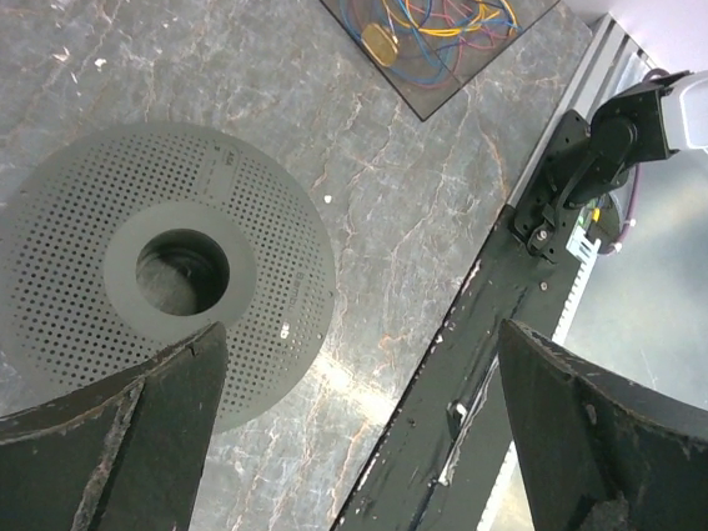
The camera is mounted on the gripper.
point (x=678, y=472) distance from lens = 2.4 in
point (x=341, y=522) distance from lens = 14.6 in
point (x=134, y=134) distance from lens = 12.2 in
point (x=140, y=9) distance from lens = 15.8 in
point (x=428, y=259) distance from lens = 18.1 in
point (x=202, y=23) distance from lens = 16.6 in
